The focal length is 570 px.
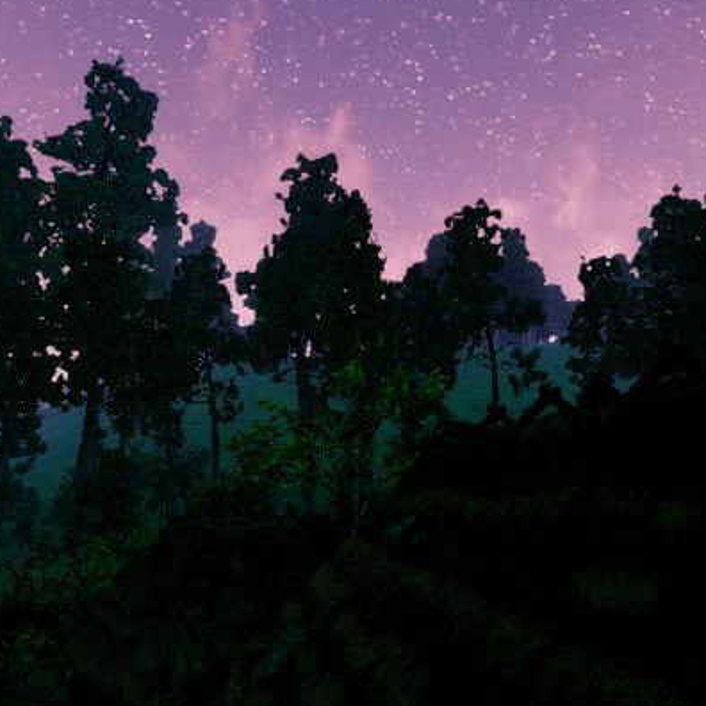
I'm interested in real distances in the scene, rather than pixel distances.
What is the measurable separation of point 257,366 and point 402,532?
5455cm

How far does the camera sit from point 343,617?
274 inches

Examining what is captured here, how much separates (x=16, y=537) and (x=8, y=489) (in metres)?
8.69

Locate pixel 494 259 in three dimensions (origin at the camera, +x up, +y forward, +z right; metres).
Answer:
(9.30, 56.60, 14.21)

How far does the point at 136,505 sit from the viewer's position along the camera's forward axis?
35681 mm

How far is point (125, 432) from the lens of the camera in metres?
57.9

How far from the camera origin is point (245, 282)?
68.3 metres

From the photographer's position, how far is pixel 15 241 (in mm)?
71270

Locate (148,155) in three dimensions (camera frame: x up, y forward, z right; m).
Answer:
(26.98, 79.70, -27.94)

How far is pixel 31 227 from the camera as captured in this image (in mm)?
74671

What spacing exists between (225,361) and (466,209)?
29410mm

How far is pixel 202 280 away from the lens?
6675cm

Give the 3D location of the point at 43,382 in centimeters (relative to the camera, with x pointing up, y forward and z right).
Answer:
(-277, 5374, -2851)

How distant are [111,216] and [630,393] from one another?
72396mm

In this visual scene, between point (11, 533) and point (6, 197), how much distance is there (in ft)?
136

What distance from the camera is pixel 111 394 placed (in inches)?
2160

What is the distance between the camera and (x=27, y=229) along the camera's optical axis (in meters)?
75.9

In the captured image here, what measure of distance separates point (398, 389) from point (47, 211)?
2634 inches
